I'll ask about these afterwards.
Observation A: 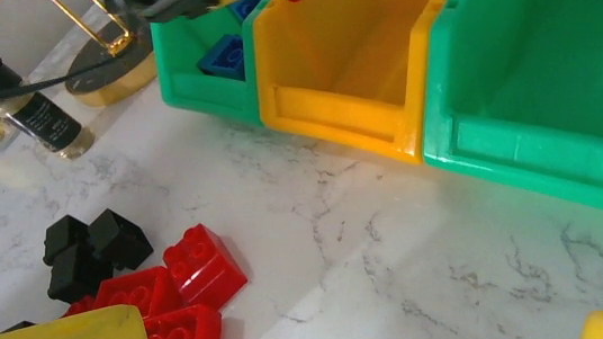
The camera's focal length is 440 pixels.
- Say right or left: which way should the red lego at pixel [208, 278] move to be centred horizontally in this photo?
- right
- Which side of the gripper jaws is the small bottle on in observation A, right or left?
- left
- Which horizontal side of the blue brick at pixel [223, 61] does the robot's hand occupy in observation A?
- right
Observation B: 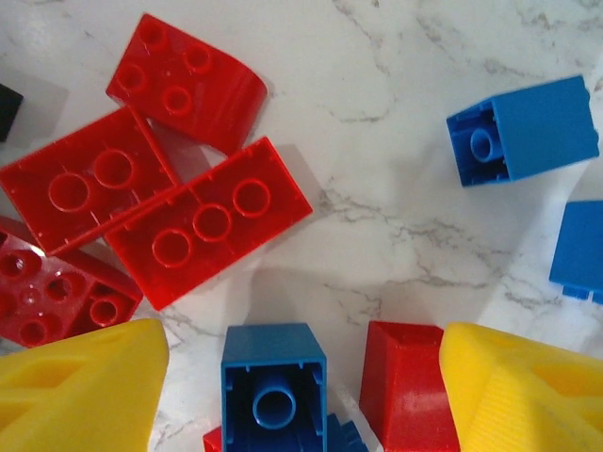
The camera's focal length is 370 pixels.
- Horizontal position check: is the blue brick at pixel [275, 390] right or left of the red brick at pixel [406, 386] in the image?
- left
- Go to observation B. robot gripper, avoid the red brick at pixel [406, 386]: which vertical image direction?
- up
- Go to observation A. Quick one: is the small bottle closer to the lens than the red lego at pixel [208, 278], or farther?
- farther
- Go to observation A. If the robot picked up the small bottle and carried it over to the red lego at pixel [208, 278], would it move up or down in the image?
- down
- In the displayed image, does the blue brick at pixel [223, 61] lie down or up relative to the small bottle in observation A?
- up
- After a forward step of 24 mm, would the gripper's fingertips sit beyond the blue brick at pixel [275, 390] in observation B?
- yes
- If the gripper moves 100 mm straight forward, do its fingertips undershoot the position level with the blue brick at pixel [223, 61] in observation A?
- yes
